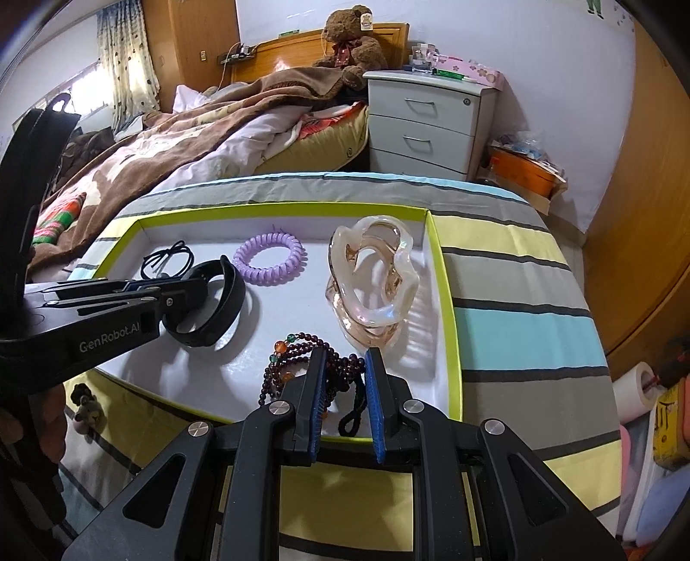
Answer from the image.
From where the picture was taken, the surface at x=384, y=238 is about 16.4 centimetres away.
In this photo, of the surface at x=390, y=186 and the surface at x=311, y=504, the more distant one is the surface at x=390, y=186.
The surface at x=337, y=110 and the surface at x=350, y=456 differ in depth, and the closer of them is the surface at x=350, y=456.
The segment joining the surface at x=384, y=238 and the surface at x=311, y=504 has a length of 15.6 centimetres.
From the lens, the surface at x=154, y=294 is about 11.5 centimetres away.
